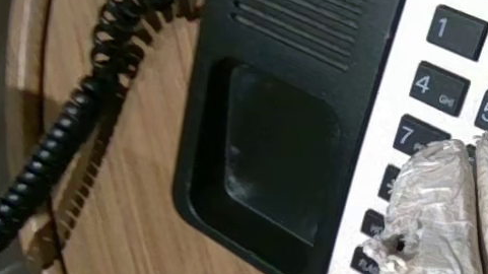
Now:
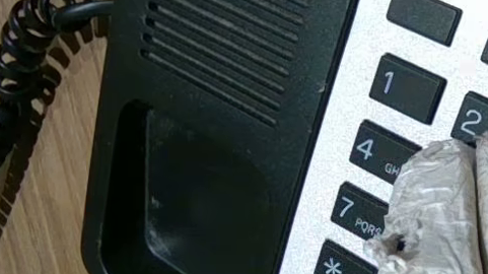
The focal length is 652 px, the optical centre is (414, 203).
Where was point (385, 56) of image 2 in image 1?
[439, 6]
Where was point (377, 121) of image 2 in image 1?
[433, 60]
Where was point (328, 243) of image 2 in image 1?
[390, 167]
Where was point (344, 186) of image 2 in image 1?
[404, 117]
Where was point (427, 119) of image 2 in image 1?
[474, 56]
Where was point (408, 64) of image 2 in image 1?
[458, 12]
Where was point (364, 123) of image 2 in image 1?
[422, 63]
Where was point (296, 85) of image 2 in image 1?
[365, 35]
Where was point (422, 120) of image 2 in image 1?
[470, 57]
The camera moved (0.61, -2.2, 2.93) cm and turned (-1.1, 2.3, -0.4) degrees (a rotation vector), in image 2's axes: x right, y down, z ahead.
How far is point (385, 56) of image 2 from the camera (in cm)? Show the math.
Same point in image 1: (439, 6)
Lens distortion: small
Corrected for the turn = (439, 6) rotated by (1.1, -2.3, 0.4) degrees = (414, -7)
Shift in y = -7 - 56 = -63 px
Pixels from centre = -7 - 203 = -210 px
Depth = (focal length * move down - pixels from centre * move ahead) / shift = (652 * (-2.2) - (-210) * 2.93) / (-63) = (-1434.4 - (-615.3)) / (-63) = -819.1 / (-63) = 13.0 cm
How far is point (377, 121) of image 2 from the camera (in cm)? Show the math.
Same point in image 1: (433, 60)
Lens distortion: small
Corrected for the turn = (433, 60) rotated by (1.1, -2.3, 0.4) degrees = (408, 47)
Shift in y = 47 - 121 = -74 px
Pixels from centre = 47 - 203 = -156 px
Depth = (focal length * move down - pixels from centre * move ahead) / shift = (652 * (-2.2) - (-156) * 2.93) / (-74) = (-1434.4 - (-457.08)) / (-74) = -977.32 / (-74) = 13.2 cm
